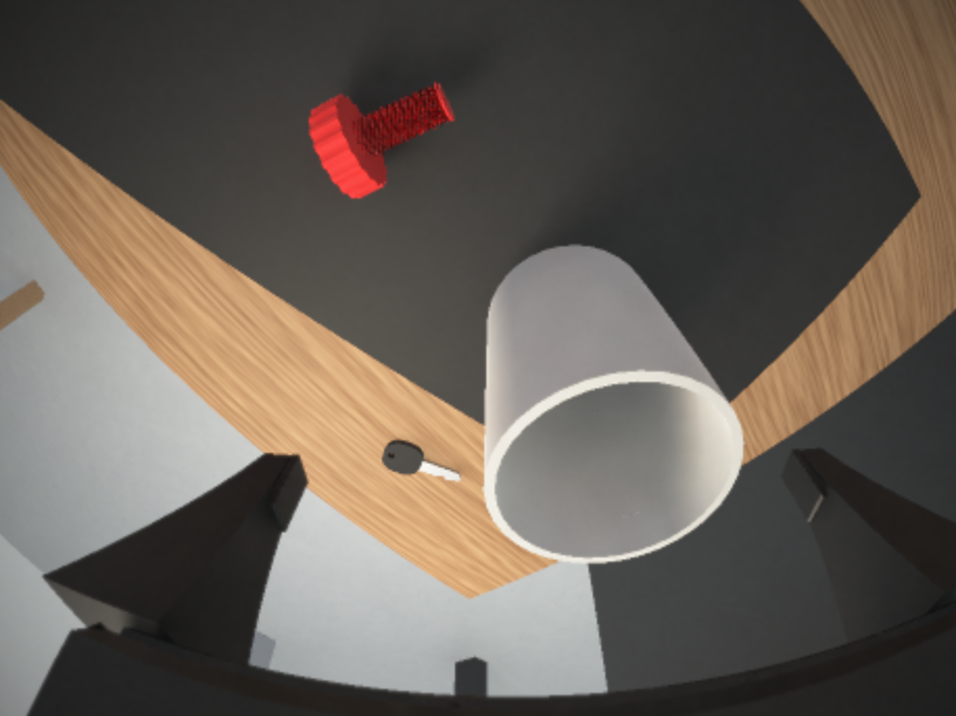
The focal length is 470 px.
Depth-wise, along the approach, the mug lies in front of the fingers by three inches.
The range from the camera to the bolt is six inches.
To be in line with the bolt, the fingertips should slide two inches to the left.
The lateral correction needed for the key is to the left.
The camera sees pixel <504, 30> at a depth of six inches.
